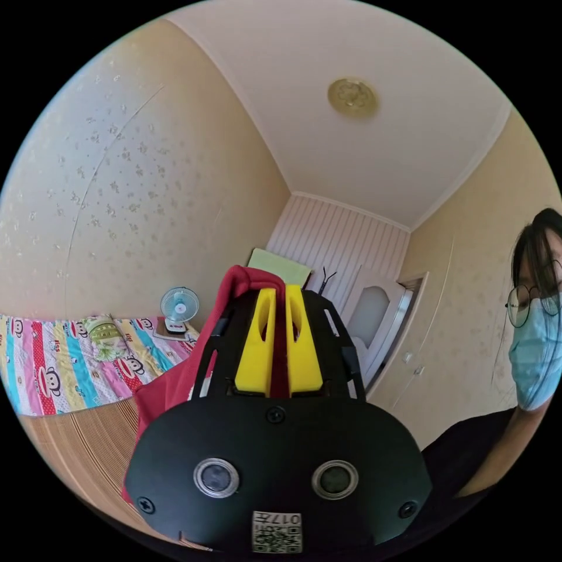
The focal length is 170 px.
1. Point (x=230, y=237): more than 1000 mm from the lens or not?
Yes.
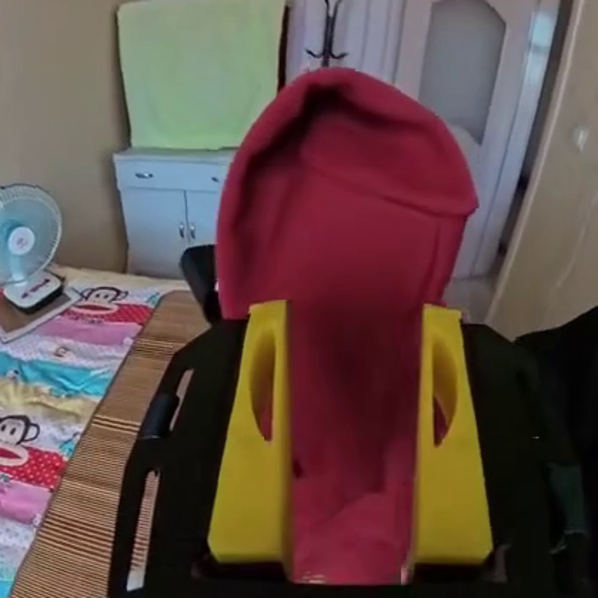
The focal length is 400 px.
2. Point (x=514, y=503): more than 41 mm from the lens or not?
Yes.
